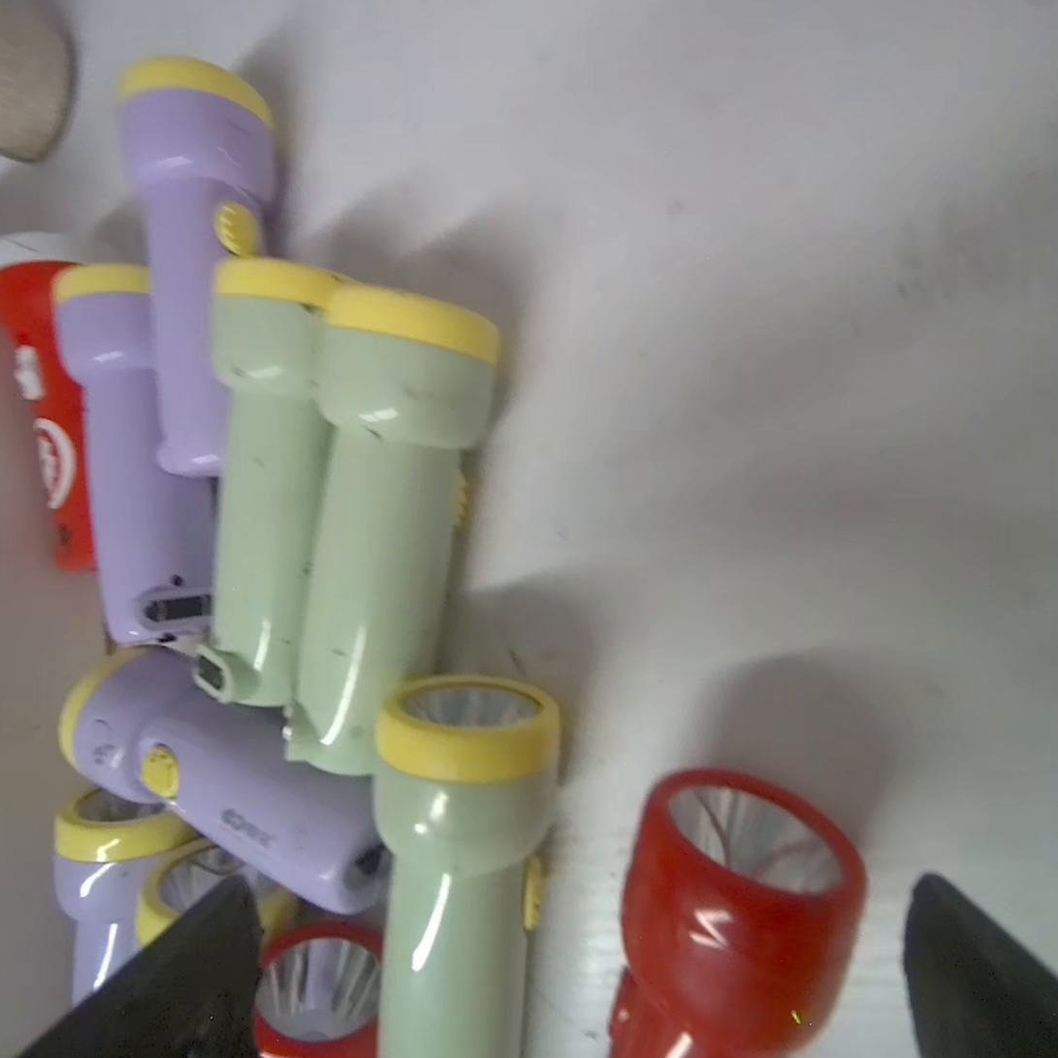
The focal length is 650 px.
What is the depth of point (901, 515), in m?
0.143
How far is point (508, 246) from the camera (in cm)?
19.1
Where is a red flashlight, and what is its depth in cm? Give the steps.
Location: (687, 1049)
Endpoints: (623, 942), (844, 973)
Size in the image = √((844 - 623)² + (973 - 942)²) = 223 px
Real size ≈ 4.0 cm
Distance from the camera = focal length · real size / size in the image = 650 · 4.0 / 223 = 11.7 cm
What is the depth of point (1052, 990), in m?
0.072
